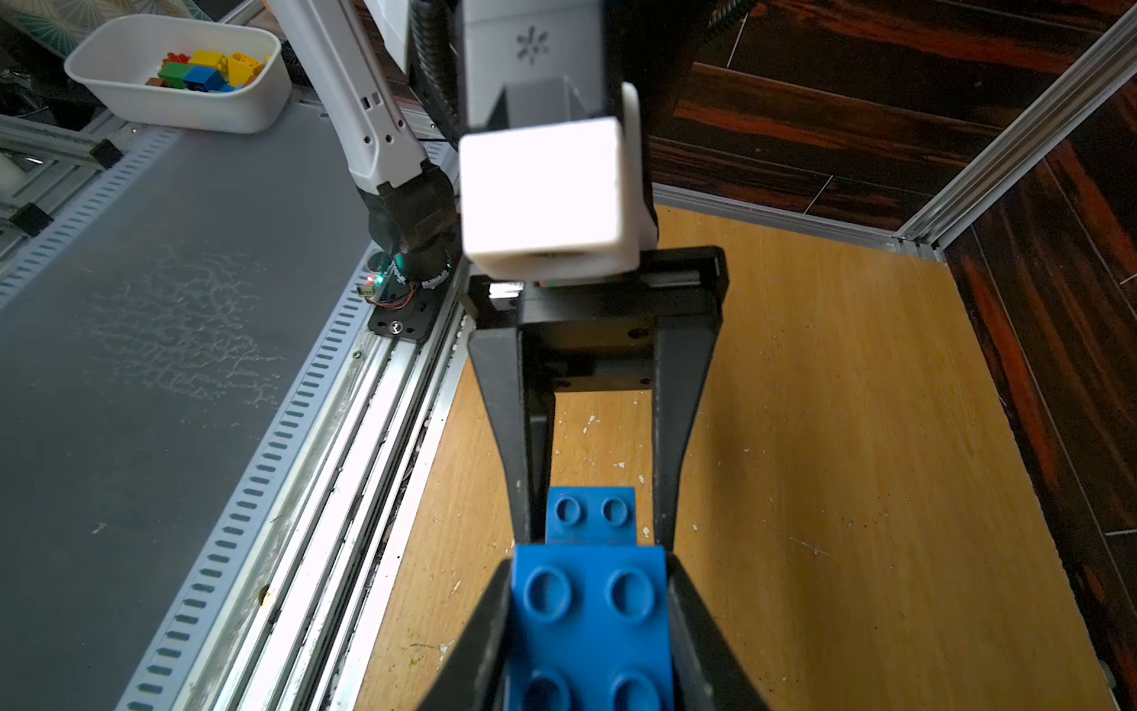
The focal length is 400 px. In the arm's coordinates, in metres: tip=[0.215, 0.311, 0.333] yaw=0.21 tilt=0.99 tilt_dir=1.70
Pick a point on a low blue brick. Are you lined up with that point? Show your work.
Low blue brick: at (590, 513)
Spot straight below the gripper: (578, 579)
Error right in the image ≈ 0.003 m
Error up in the image ≈ 0.014 m
Image right, in the arm's axes = (cos(yaw), sin(yaw)) = (cos(0.21), sin(0.21)) = (0.978, 0.208)
Image up, in the arm's axes = (-sin(yaw), cos(yaw)) = (-0.208, 0.978)
Move = error right × image right + error up × image up = 0.003 × (0.978, 0.208) + 0.014 × (-0.208, 0.978) = (0.000, 0.014) m
Target = tip + move = (0.215, 0.311) + (0.000, 0.014) = (0.215, 0.325) m
Length of the move = √(0.000² + 0.014²) = 0.014 m
Lined up (within 0.02 m)? 0.014 < 0.02, so yes
